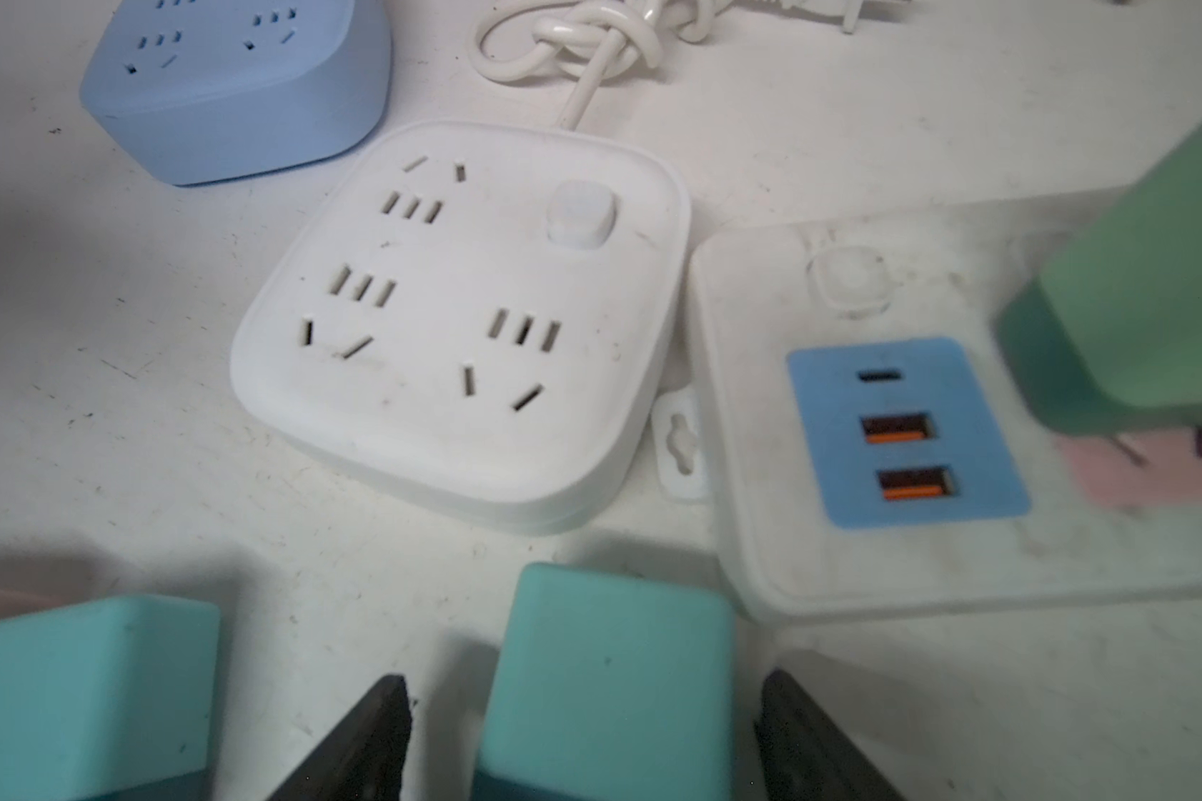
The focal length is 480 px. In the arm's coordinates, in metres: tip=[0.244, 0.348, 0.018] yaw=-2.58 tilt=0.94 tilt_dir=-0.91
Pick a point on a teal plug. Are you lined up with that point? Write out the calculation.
Teal plug: pixel (607, 669)
Spot straight below the gripper: (579, 695)
Error right in the picture ≈ 0.006 m
Error up in the picture ≈ 0.004 m
Picture right, in the arm's axes = (cos(yaw), sin(yaw)) = (cos(-2.58), sin(-2.58)) = (-0.846, -0.533)
Picture up, in the arm's axes = (-sin(yaw), cos(yaw)) = (0.533, -0.846)
Move = error right × picture right + error up × picture up = 0.006 × (-0.846, -0.533) + 0.004 × (0.533, -0.846) = (-0.003, -0.007) m
Goal = tip + move = (0.244, 0.348) + (-0.003, -0.007) = (0.241, 0.341) m
Length of the move = √((-0.003)² + (-0.007)²) = 0.008 m
Lined up (within 0.02 m)? 0.008 < 0.02, so yes
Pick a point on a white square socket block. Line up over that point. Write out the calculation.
White square socket block: pixel (466, 319)
Spot straight below the gripper: (579, 695)
Error right in the picture ≈ -0.023 m
Error up in the picture ≈ 0.071 m
Picture right, in the arm's axes = (cos(yaw), sin(yaw)) = (cos(-2.58), sin(-2.58)) = (-0.846, -0.533)
Picture up, in the arm's axes = (-sin(yaw), cos(yaw)) = (0.533, -0.846)
Move = error right × picture right + error up × picture up = -0.023 × (-0.846, -0.533) + 0.071 × (0.533, -0.846) = (0.057, -0.048) m
Goal = tip + move = (0.244, 0.348) + (0.057, -0.048) = (0.301, 0.300) m
Length of the move = √(0.057² + (-0.048)²) = 0.075 m
Lined up already (within 0.02 m)? 0.075 ≥ 0.02, so no
